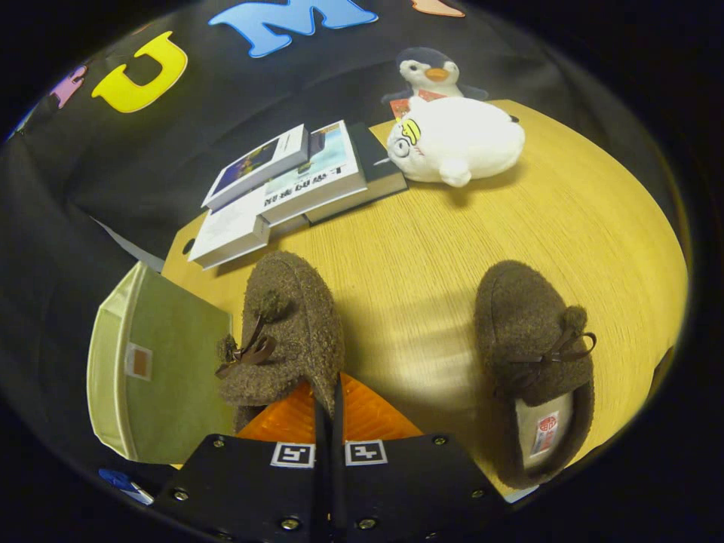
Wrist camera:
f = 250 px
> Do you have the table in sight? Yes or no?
yes
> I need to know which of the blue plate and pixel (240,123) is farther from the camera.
I can't answer that: there isn't a blue plate in the photo.
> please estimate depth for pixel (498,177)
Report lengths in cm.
29.3 cm
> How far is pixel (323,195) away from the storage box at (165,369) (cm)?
31.2 cm
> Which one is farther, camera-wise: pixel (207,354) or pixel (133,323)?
pixel (207,354)
